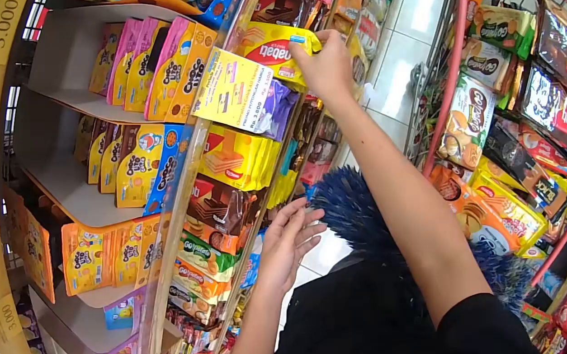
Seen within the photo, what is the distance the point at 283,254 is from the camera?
352 millimetres

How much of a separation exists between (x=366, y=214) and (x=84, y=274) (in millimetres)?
393

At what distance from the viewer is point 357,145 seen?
0.316m

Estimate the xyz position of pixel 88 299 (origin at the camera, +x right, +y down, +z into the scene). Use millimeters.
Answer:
(-241, 145, 258)

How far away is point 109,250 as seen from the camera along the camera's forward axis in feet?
0.923

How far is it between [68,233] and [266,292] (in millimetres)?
256

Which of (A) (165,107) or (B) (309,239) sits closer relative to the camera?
(A) (165,107)

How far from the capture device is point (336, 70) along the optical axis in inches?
13.15

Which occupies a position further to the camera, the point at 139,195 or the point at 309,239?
the point at 309,239

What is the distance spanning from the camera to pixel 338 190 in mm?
404

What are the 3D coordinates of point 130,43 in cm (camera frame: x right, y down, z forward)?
(-17.6, -16.5, 26.9)

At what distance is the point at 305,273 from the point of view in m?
1.286

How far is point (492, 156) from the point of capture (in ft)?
1.138

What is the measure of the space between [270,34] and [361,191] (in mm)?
276

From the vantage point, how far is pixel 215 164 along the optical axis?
0.444 metres

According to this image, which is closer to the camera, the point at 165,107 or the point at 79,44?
the point at 165,107

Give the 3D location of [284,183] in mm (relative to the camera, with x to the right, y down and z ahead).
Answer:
(2, 19, 761)

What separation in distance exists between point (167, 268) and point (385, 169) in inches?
12.42

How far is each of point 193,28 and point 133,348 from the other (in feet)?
1.542

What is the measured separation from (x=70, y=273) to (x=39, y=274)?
4.7cm

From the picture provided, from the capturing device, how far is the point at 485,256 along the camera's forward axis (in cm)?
34.2
